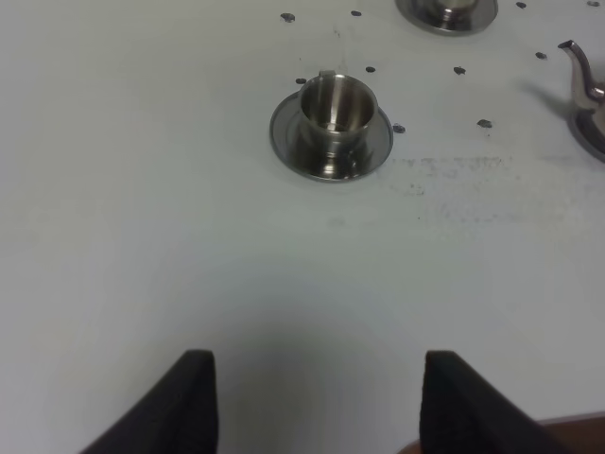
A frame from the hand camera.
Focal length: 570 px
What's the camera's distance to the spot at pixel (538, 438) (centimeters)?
8.6 cm
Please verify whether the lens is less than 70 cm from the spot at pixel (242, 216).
yes
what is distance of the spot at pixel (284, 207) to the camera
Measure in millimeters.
378 mm
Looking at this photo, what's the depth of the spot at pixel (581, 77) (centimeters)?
43.1 cm
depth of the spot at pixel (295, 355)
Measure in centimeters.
31.8 cm
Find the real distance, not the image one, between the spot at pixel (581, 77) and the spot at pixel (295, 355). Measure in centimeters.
30.1 cm
